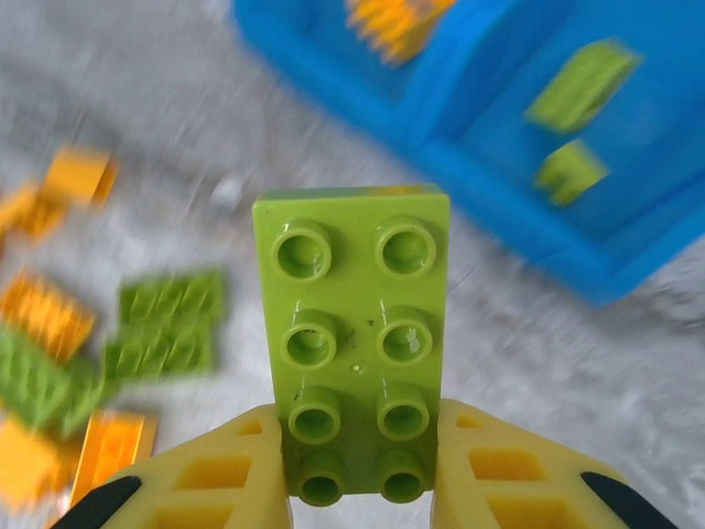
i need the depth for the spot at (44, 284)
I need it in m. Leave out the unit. 0.293
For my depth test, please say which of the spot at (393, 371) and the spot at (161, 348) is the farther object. spot at (161, 348)
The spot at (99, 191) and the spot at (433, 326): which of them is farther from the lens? spot at (99, 191)
